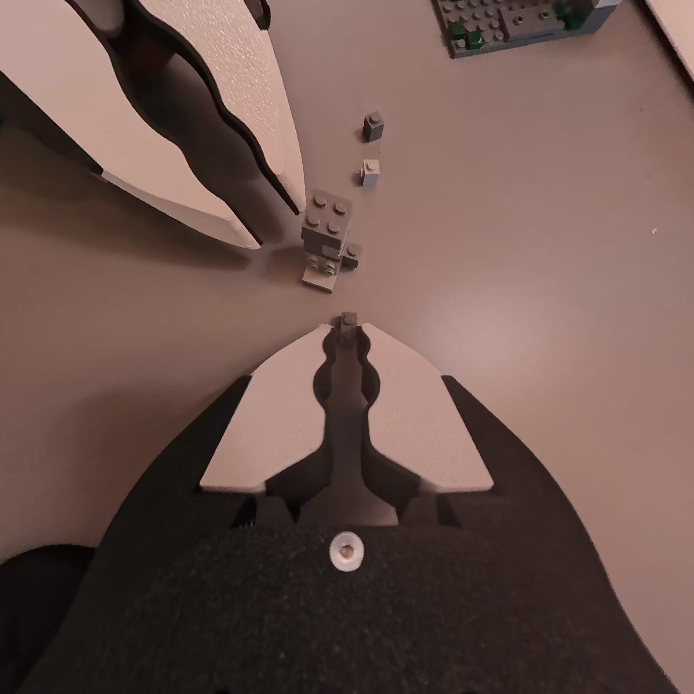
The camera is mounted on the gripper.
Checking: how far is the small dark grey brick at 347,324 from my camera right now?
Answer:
about 0.142 meters
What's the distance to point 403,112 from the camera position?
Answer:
about 0.166 meters
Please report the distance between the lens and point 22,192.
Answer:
about 0.146 meters
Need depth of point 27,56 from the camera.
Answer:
about 0.079 meters
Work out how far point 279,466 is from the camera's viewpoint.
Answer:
about 0.067 meters
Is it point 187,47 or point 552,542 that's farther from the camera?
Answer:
point 187,47
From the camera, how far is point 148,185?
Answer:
about 0.101 meters
